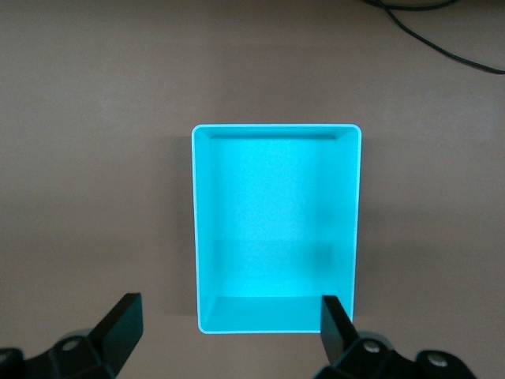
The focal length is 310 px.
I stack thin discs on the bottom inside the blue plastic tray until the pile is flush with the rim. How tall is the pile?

roughly 8.4 centimetres

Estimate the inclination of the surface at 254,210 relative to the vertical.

roughly 90°

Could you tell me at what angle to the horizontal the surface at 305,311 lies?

roughly 84°

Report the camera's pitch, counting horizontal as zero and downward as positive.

roughly 83°

